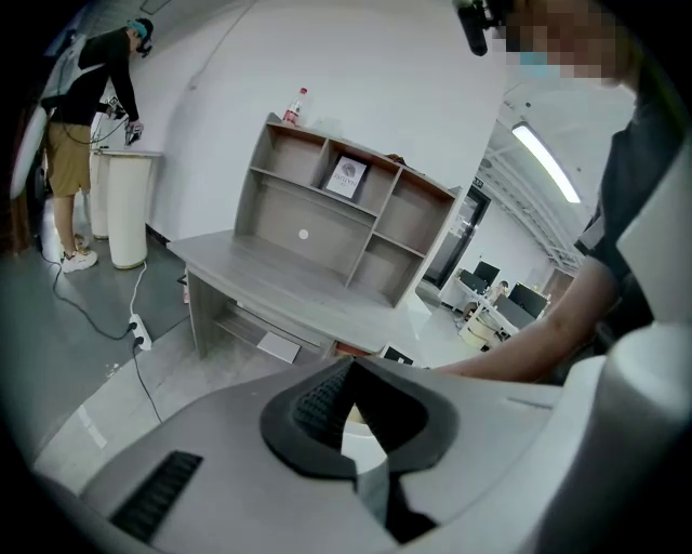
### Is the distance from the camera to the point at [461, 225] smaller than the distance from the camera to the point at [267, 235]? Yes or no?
no

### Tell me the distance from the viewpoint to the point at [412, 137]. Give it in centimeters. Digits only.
59.1

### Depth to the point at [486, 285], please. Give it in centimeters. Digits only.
234.3

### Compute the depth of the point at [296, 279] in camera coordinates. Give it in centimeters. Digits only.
62.5

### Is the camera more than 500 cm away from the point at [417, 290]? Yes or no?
no

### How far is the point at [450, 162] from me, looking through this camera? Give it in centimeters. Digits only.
61.1

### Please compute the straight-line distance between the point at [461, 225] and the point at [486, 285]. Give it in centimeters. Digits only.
144.8

